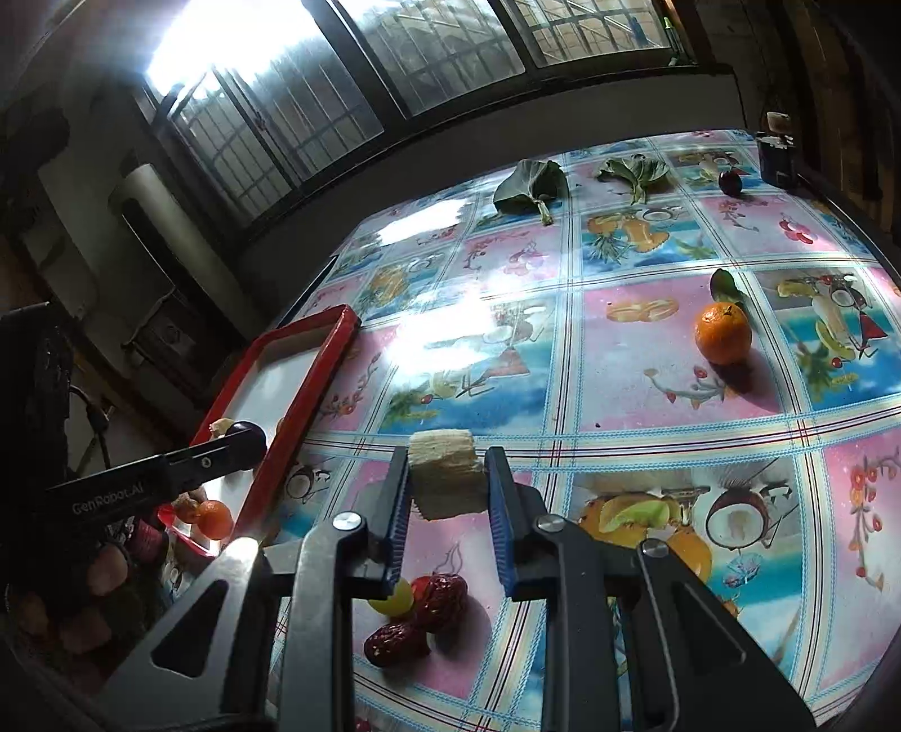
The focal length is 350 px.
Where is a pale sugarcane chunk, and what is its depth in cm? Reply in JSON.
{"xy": [446, 473], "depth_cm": 11.5}
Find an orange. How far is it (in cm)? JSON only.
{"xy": [722, 333], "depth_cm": 14.2}
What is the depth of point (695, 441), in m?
0.141
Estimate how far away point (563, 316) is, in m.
0.248
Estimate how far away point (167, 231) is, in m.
1.338
